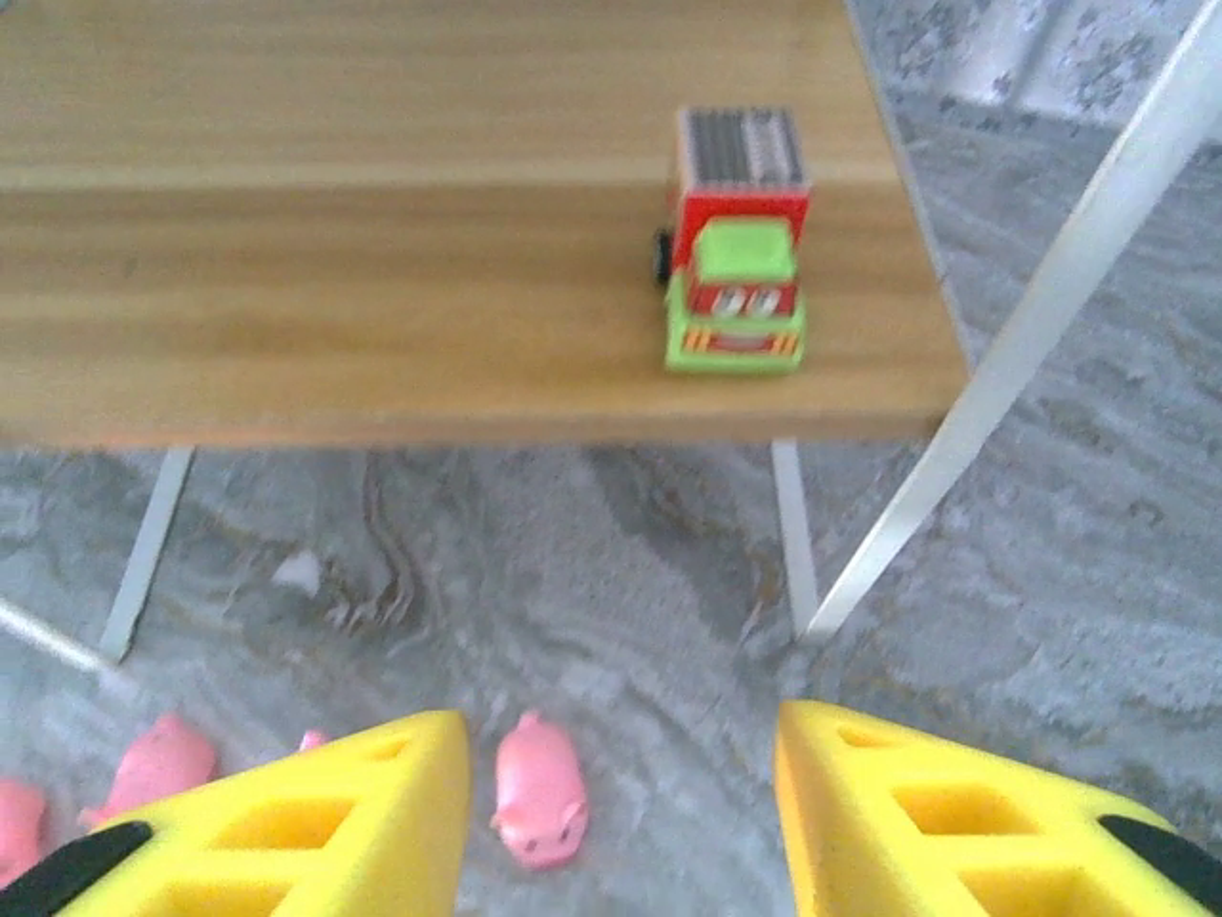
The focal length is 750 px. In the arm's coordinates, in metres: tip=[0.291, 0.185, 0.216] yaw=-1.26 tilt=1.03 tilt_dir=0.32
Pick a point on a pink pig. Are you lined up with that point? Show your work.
Pink pig: at (541, 788)
Spot straight below the gripper: (629, 880)
Error right in the image ≈ -0.029 m
Error up in the image ≈ 0.025 m
Image right, in the arm's axes = (cos(yaw), sin(yaw)) = (cos(-1.26), sin(-1.26)) = (0.306, -0.952)
Image up, in the arm's axes = (-sin(yaw), cos(yaw)) = (0.952, 0.306)
Move = error right × image right + error up × image up = -0.029 × (0.306, -0.952) + 0.025 × (0.952, 0.306) = (0.015, 0.035) m
Target = tip + move = (0.291, 0.185) + (0.015, 0.035) = (0.306, 0.220) m
Length of the move = √(0.015² + 0.035²) = 0.038 m
Lined up (within 0.02 m)? 0.038 ≥ 0.02, so no
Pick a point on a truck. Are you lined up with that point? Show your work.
Truck: at (736, 241)
Spot straight below the gripper: (629, 880)
Error right in the image ≈ 0.025 m
Error up in the image ≈ 0.099 m
Image right, in the arm's axes = (cos(yaw), sin(yaw)) = (cos(-1.26), sin(-1.26)) = (0.306, -0.952)
Image up, in the arm's axes = (-sin(yaw), cos(yaw)) = (0.952, 0.306)
Move = error right × image right + error up × image up = 0.025 × (0.306, -0.952) + 0.099 × (0.952, 0.306) = (0.102, 0.006) m
Target = tip + move = (0.291, 0.185) + (0.102, 0.006) = (0.393, 0.191) m
Length of the move = √(0.102² + 0.006²) = 0.102 m
Lined up (within 0.02 m)? 0.102 ≥ 0.02, so no
